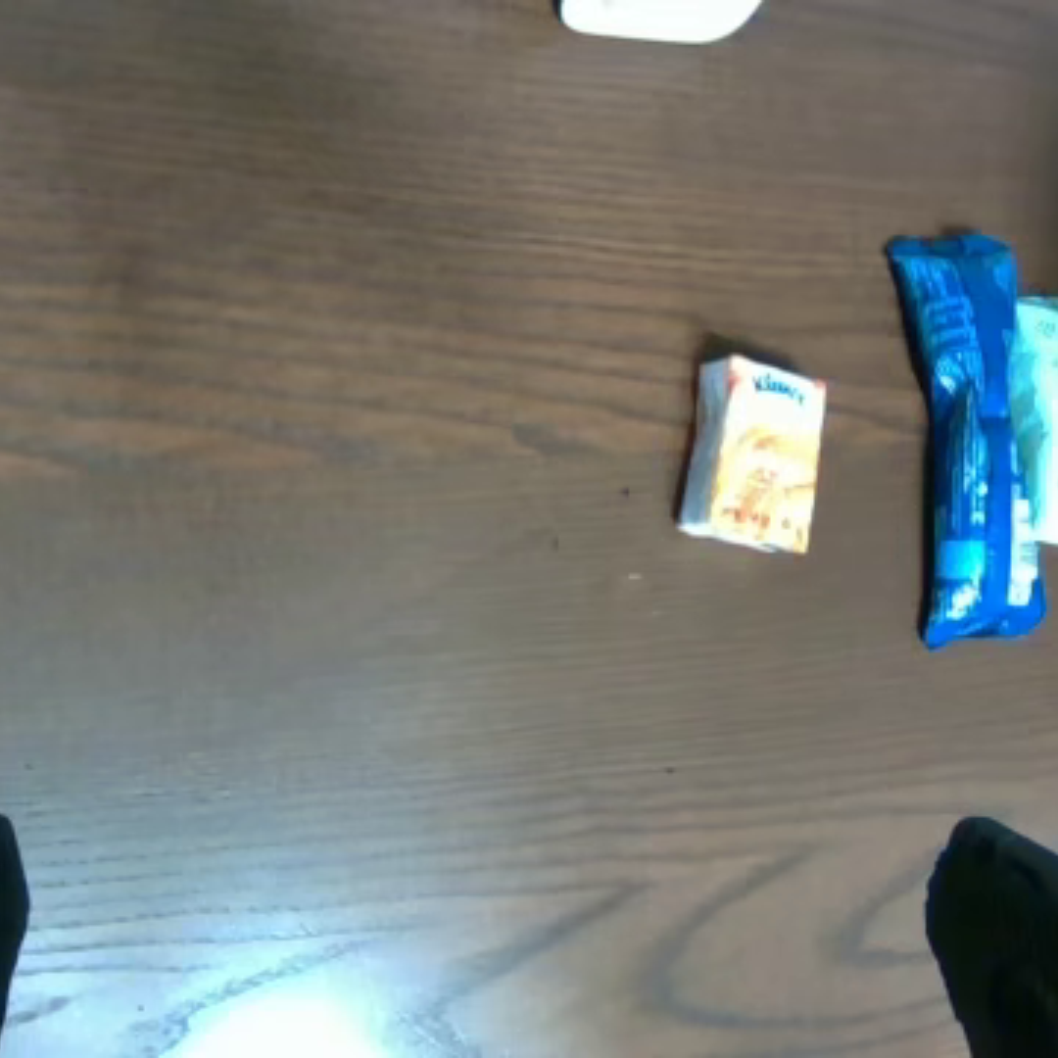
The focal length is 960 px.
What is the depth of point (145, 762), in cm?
33.6
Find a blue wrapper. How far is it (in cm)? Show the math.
Position in the image: (956, 277)
Edge pixels: (950, 240), (986, 635)
Span in pixels = √((986 - 950)² + (635 - 240)²) = 397 px
Real span ≈ 18.9 cm
Distance = focal length · real span / span in pixels = 960 · 18.9 / 397 = 45.7 cm
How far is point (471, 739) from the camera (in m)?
0.375
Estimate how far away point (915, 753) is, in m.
0.444
